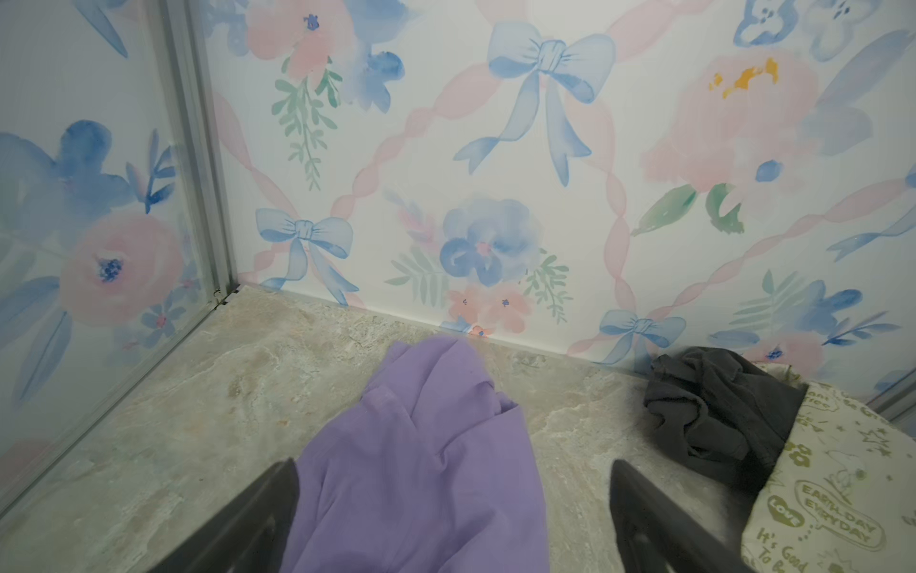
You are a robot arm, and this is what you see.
Q1. Along the approach axis, how far is the lavender cloth located at (421, 494) ahead of the jaws (cm)? Roughly is fine.
A1. Approx. 13 centimetres.

Q2. If I want the fingers aimed exactly at the lavender cloth located at (421, 494), how do I shift them without going forward (cm)? Roughly is fine.
A2. Left by 3 centimetres and down by 21 centimetres.

